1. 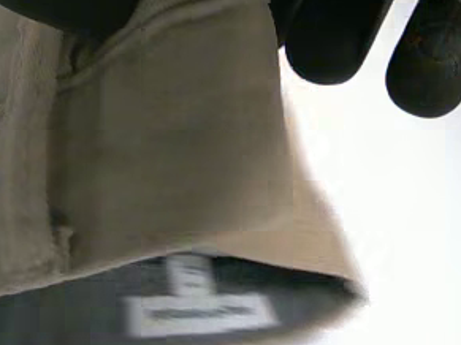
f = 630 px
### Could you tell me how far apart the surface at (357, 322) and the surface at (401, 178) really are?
Approximately 0.143 metres.

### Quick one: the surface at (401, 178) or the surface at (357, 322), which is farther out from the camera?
The surface at (401, 178).

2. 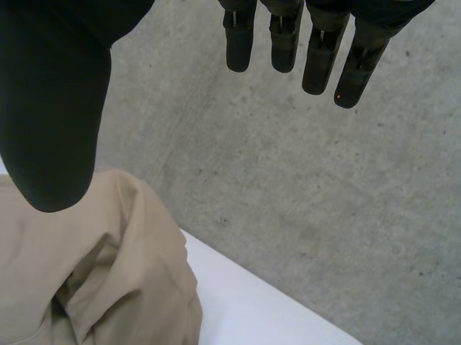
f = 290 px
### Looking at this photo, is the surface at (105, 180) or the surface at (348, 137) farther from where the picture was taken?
The surface at (348, 137).

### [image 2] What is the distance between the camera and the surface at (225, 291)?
Approximately 0.553 metres.

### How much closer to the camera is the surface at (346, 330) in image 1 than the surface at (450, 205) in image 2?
0.259 metres.

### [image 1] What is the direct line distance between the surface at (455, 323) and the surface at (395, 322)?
Approximately 0.061 metres.

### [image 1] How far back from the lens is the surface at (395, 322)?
Approximately 0.356 metres.

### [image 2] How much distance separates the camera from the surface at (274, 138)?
Approximately 0.652 metres.

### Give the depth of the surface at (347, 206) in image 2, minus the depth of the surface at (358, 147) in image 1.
0.207 metres.

